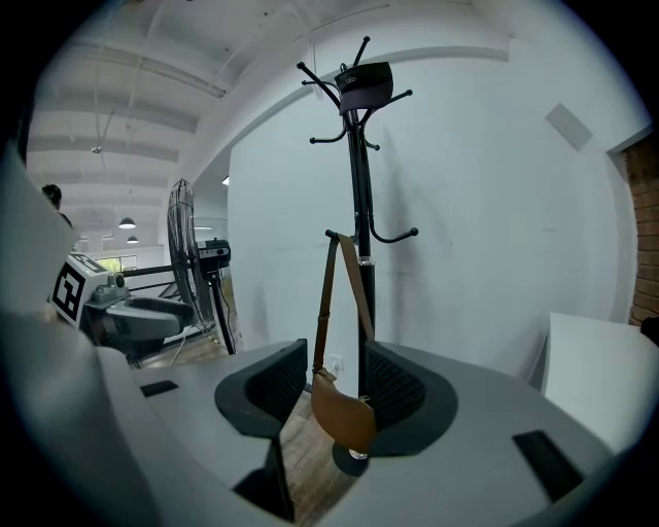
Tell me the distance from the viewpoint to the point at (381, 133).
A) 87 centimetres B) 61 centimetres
B
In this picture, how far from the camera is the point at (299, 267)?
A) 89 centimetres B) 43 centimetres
A
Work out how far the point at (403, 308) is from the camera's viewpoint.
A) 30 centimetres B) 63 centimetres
B
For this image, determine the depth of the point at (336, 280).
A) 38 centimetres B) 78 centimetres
B
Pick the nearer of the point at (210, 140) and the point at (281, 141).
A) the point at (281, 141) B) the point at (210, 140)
A
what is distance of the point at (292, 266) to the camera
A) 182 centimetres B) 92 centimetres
B
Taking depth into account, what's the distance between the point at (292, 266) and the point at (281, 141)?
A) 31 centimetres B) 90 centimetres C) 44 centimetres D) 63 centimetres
B
